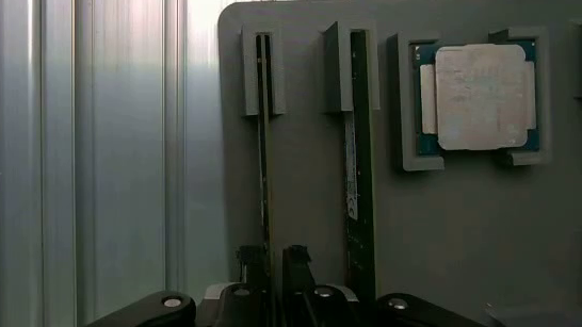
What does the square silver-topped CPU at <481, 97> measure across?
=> 4.0 centimetres
